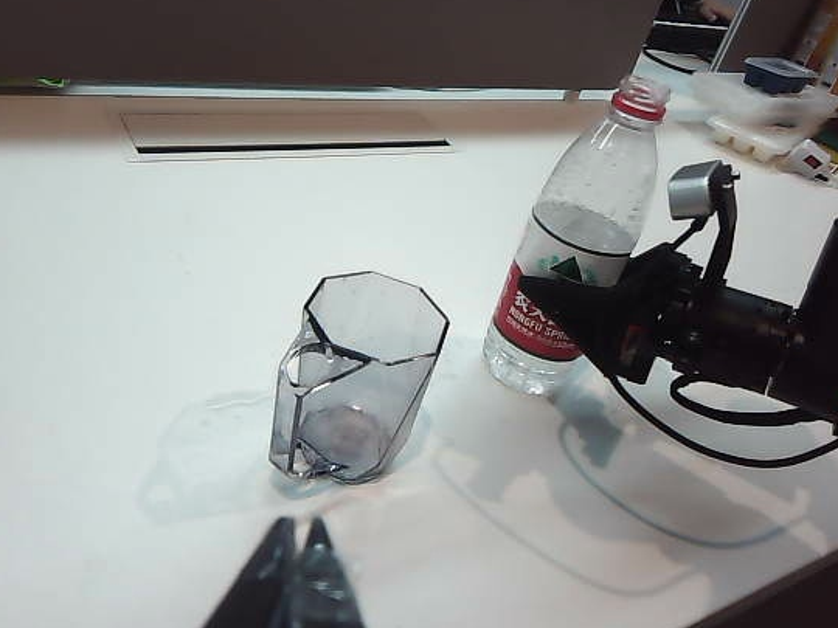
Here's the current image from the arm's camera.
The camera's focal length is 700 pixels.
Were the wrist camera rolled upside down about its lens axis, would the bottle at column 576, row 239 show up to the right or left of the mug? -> left
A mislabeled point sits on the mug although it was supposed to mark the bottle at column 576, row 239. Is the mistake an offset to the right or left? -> left
